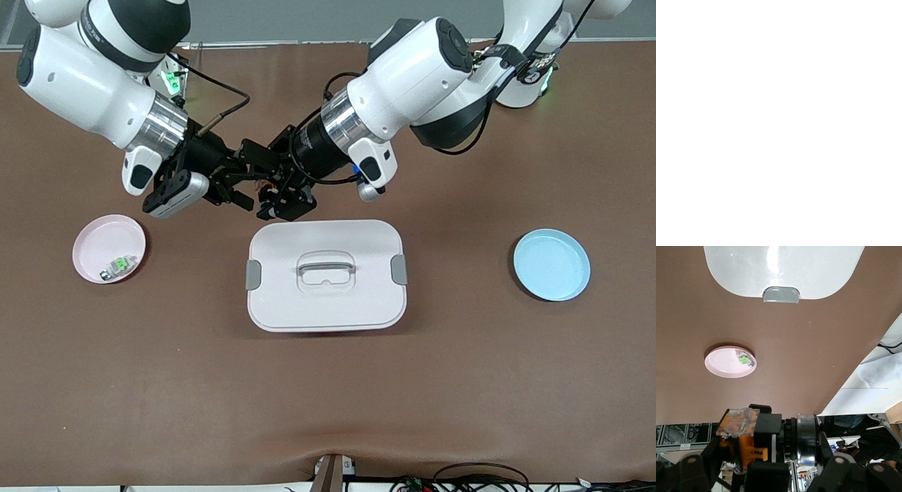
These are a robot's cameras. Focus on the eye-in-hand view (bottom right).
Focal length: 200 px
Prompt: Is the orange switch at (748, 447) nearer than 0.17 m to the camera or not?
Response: yep

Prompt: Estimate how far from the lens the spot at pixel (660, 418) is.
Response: 108.7 cm

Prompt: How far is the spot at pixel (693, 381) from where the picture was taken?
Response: 81.7 cm

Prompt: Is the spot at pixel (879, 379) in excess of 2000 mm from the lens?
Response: nope

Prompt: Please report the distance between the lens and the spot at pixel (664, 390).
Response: 85.1 cm

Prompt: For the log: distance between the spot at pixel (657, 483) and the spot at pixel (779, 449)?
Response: 6.5 cm

